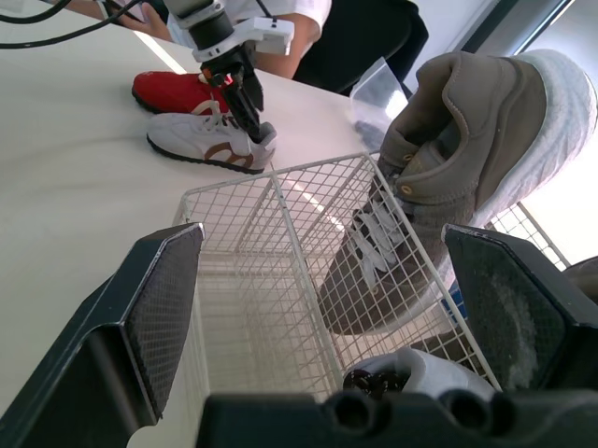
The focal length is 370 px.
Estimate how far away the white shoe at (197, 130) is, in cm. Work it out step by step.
Real size ≈ 15.5 cm
Endpoints: (150, 121), (275, 146)
Size in the image = √((275 − 150)² + (146 − 121)²) = 127 px
Distance = focal length × real size ÷ size in the image = 370 × 15.5 ÷ 127 = 45.2 cm
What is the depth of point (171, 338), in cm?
7.6
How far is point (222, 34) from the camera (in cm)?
38.4
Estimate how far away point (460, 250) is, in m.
0.094
